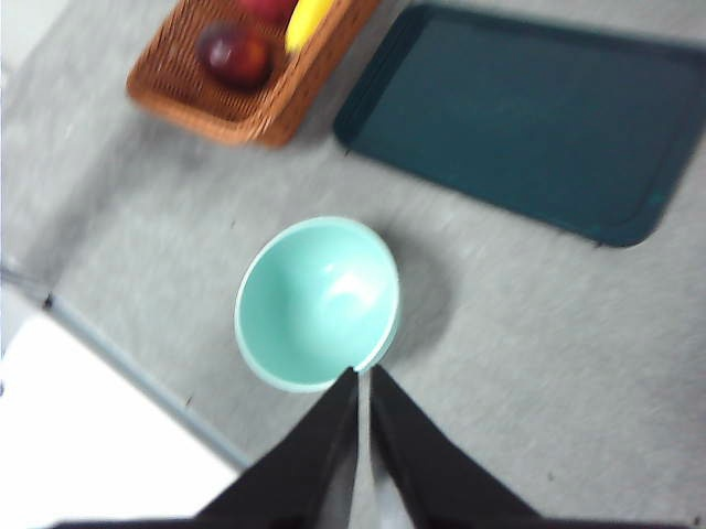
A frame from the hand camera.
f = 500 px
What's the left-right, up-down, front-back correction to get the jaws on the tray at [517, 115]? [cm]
12.0 centimeters right, 3.9 centimeters up and 29.5 centimeters forward from the fingertips.
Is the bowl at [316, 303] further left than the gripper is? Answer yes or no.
yes
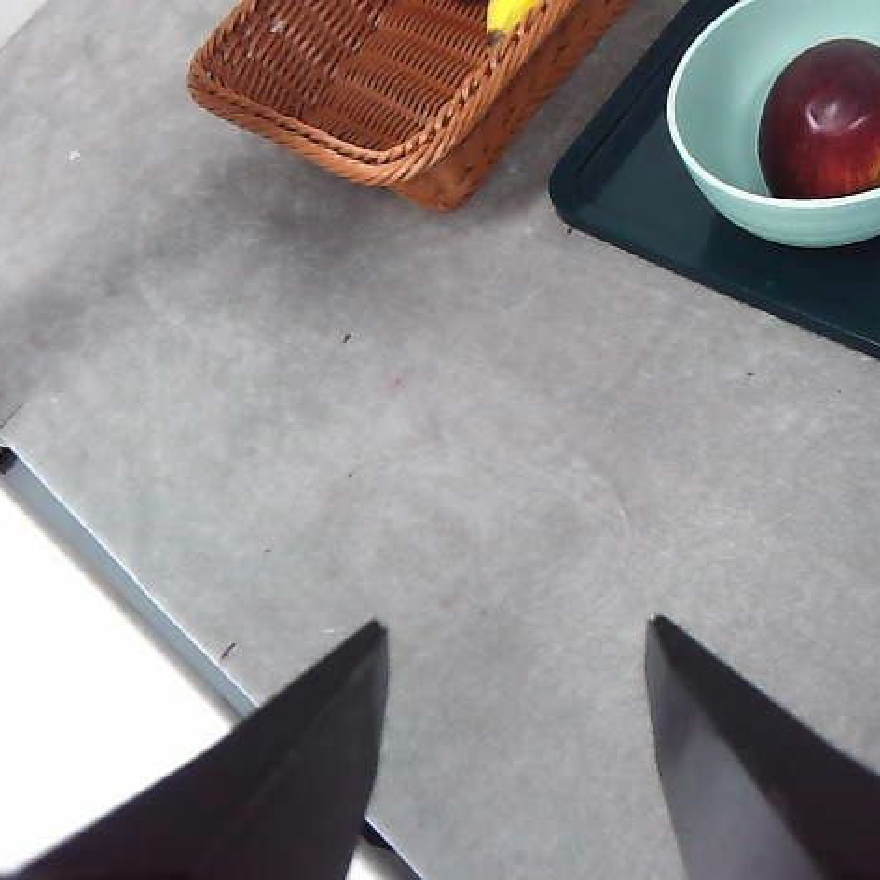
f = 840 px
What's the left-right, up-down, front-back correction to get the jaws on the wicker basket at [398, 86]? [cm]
6.5 centimeters left, 8.9 centimeters up and 41.4 centimeters forward from the fingertips.
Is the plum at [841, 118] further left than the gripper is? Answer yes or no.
no
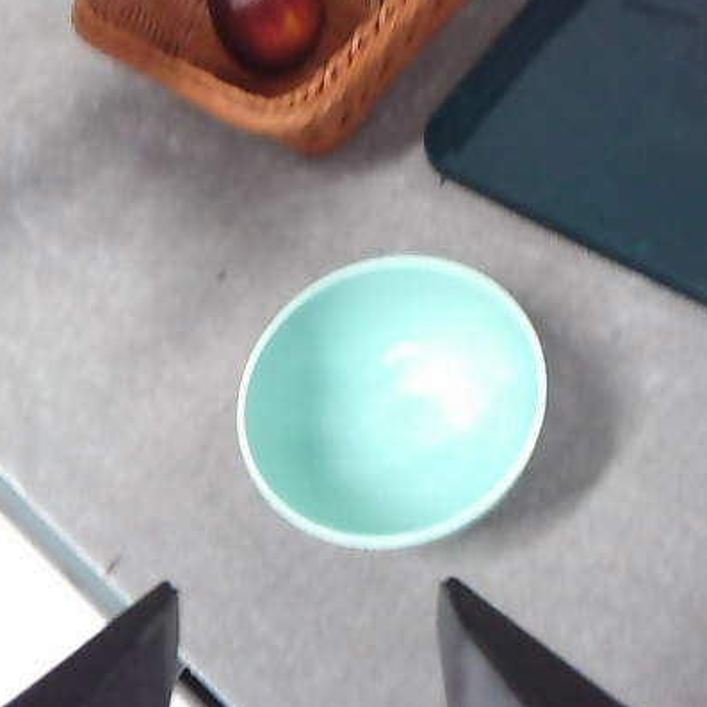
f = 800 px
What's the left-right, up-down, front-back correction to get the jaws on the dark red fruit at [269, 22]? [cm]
1.8 centimeters left, 11.1 centimeters up and 36.1 centimeters forward from the fingertips.
